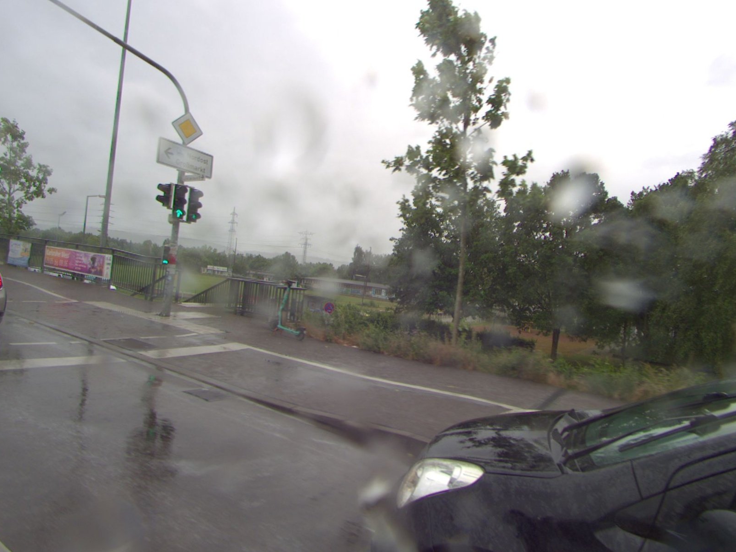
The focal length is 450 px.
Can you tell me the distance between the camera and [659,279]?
101ft

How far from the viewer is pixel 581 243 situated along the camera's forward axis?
30652 millimetres

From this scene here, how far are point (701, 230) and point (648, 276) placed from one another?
4.29 meters

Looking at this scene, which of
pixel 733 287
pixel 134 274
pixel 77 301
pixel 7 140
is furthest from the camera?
pixel 733 287

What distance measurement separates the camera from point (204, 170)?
11946mm

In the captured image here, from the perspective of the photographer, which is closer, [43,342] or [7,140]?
[43,342]

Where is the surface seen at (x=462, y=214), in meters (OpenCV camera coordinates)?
(2.06, -1.30, 9.92)

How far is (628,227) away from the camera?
32.3 meters

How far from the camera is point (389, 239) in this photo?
133ft

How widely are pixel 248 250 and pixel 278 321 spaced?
279 centimetres

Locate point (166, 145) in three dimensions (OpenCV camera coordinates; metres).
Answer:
(-4.79, -2.99, 11.03)

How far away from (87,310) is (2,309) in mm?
4083

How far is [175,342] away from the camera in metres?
8.46

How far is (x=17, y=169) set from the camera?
72.7ft

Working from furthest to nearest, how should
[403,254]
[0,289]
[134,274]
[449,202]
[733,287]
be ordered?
[403,254], [733,287], [134,274], [449,202], [0,289]

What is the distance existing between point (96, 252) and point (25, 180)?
9938mm

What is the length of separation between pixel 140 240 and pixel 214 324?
2644 millimetres

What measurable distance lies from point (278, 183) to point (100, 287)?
8.13 meters

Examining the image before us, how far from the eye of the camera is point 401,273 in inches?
1542

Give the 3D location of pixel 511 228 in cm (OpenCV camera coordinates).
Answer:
(1128, -359, 3547)

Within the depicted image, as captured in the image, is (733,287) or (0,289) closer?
(0,289)

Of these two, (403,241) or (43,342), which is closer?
(43,342)

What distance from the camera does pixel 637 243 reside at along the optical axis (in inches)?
1341
